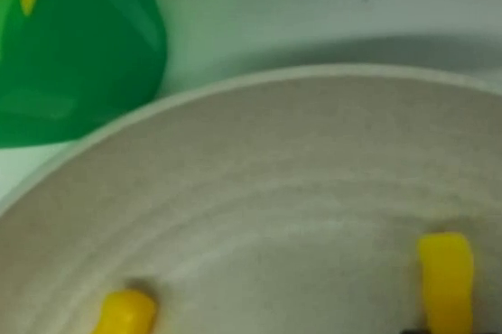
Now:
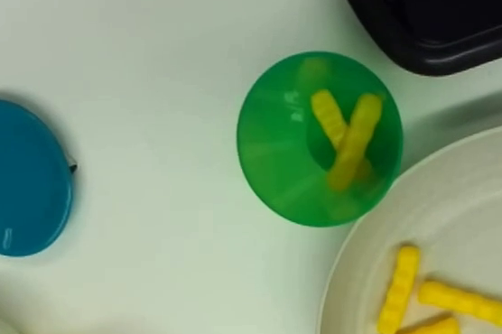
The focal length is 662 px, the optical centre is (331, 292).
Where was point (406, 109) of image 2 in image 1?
[200, 31]
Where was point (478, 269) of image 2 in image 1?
out of view
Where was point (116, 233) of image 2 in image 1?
out of view
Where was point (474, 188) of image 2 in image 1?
[285, 207]
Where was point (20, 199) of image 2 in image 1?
out of view
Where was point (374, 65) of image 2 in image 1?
out of view
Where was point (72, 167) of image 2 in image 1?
out of view
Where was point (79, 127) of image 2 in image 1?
out of view
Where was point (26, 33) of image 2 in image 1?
out of view
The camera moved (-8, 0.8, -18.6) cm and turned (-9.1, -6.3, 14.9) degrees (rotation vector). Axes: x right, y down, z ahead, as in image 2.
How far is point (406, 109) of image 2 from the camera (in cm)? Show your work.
Match in image 1: (200, 31)
Lens distortion: small
Corrected for the turn = (200, 31) rotated by (9.1, 6.3, -14.9) degrees = (187, -54)
Shift in x = 187 − 406 = -219 px
Pixels from centre = 187 − 331 = -144 px
Depth = (focal length × move right − pixels from centre × move ahead) / shift = (662 × (-8) − (-144) × (-18.6)) / (-219) = (-5296 − 2678.4) / (-219) = -7974.4 / (-219) = 36.4 cm
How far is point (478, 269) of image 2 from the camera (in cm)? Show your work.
Match in image 1: out of view, so can't triangulate
Depth by eye ≈ 37.4 cm
